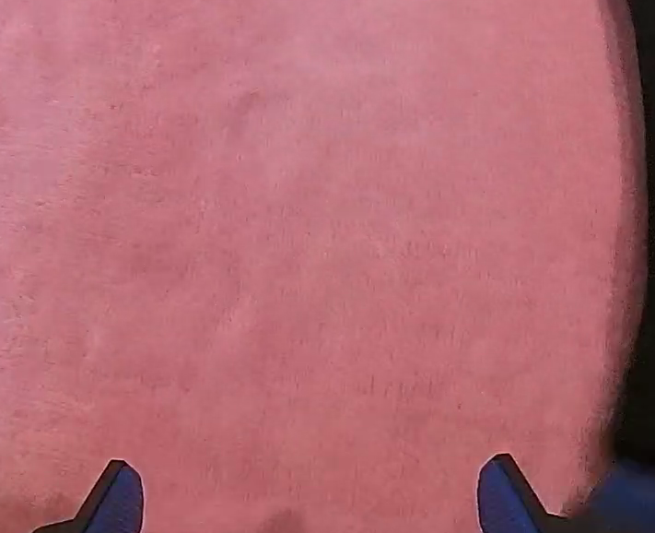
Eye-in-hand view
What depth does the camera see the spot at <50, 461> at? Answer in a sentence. The spot at <50, 461> lies at roughly 167 mm from the camera.
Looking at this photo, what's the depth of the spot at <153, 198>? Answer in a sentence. The spot at <153, 198> is at a depth of 194 mm.
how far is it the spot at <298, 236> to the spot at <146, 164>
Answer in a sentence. Between the spot at <298, 236> and the spot at <146, 164>, the distance is 61 mm.
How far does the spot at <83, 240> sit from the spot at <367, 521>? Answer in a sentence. The distance from the spot at <367, 521> to the spot at <83, 240> is 140 mm.
